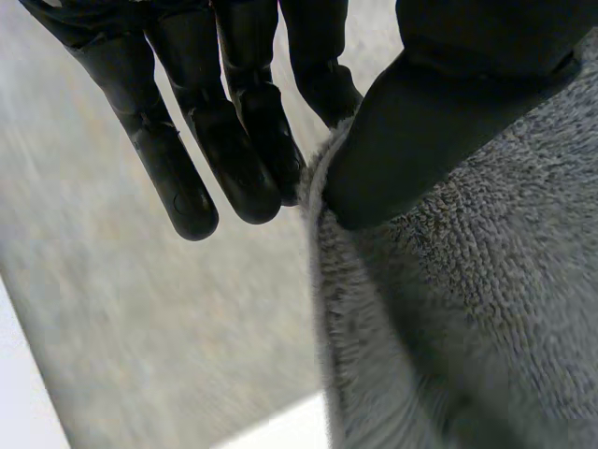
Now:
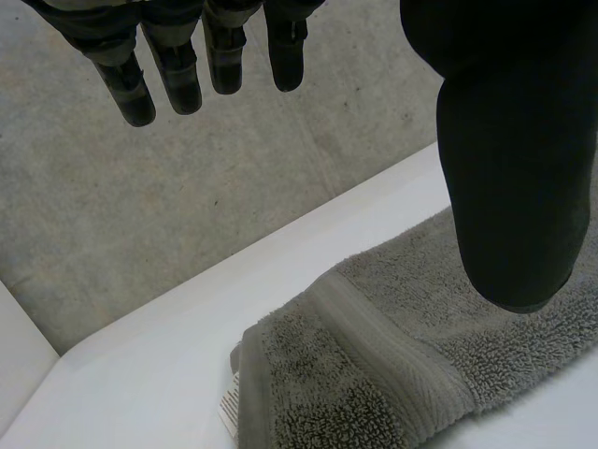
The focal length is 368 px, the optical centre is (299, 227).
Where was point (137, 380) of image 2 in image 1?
out of view
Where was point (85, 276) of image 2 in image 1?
[140, 422]
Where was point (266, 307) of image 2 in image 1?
out of view
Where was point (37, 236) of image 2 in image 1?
[102, 377]
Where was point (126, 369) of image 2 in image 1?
out of view
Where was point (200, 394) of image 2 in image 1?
out of view
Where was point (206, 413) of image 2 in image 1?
out of view
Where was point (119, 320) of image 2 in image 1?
out of view
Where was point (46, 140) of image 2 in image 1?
[126, 285]
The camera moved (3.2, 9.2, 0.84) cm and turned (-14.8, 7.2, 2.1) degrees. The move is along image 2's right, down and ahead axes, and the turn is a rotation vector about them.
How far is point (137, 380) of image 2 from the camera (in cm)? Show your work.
In image 1: out of view, so can't triangulate
Estimated depth ≈ 37.4 cm
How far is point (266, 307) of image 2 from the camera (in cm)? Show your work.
In image 1: out of view, so can't triangulate
Estimated depth ≈ 38.9 cm
